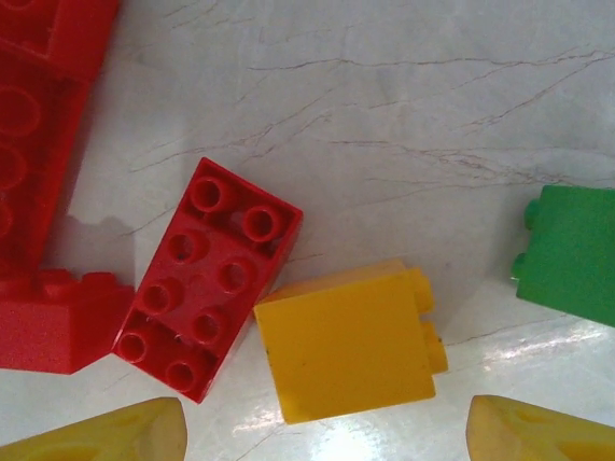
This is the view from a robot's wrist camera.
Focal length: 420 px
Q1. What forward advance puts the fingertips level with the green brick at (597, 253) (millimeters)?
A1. around 24 millimeters

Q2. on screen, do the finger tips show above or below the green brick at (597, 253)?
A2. below

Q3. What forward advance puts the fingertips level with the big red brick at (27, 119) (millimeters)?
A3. around 56 millimeters

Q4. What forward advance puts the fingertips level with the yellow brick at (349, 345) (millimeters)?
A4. around 15 millimeters

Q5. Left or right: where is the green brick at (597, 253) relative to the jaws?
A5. right

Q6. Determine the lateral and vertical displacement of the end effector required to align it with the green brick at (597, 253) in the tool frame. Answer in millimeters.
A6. right 66 millimeters, up 29 millimeters

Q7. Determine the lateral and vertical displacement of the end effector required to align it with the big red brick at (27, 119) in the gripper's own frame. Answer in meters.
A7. left 0.084 meters, up 0.056 meters

